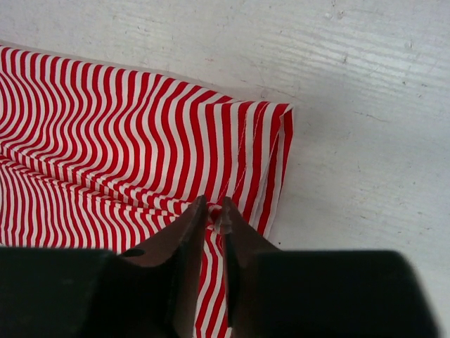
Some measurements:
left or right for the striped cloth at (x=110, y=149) left
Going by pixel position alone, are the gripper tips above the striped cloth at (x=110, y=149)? no
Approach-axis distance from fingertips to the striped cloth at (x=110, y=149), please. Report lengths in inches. approximately 2.5 inches
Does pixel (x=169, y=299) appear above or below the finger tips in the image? below
